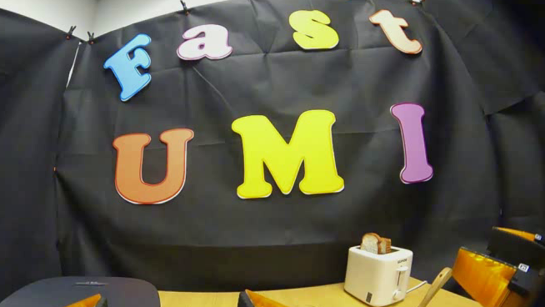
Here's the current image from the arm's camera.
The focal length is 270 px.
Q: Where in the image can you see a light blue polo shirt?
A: I can't spot any light blue polo shirt.
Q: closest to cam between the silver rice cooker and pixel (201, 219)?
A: The camera can't see the silver rice cooker from here.
Q: Estimate depth: the toaster.
A: Measured from the camera, the toaster is 54.6cm away.
